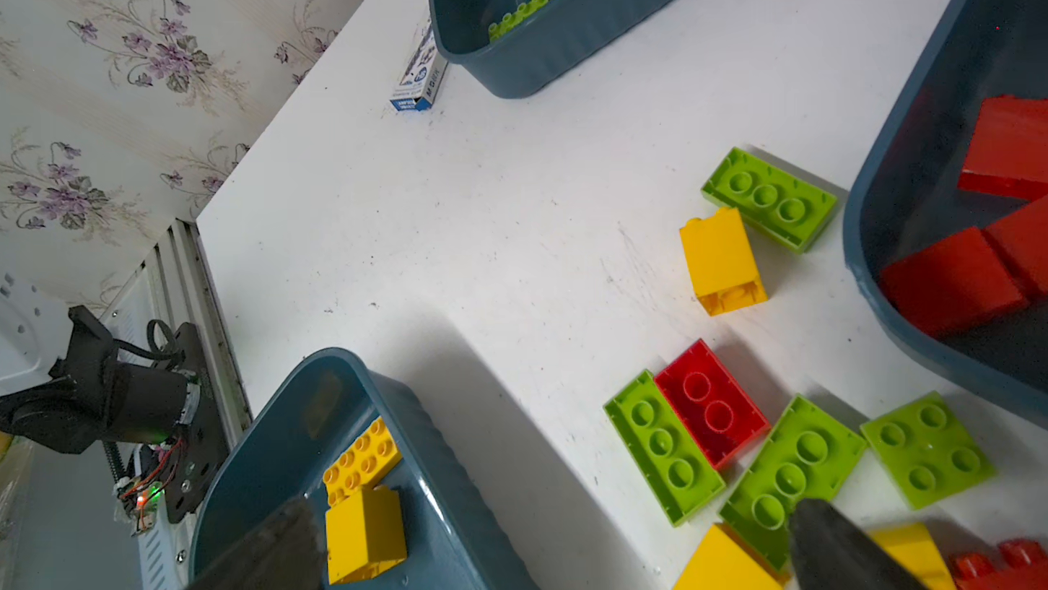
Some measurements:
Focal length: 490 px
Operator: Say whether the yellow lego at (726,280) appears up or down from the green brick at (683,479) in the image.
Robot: up
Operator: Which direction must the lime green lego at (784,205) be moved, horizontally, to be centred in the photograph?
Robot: left
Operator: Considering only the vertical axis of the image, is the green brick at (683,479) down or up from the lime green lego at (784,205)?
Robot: down
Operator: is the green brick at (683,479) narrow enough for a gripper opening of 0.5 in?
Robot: nope
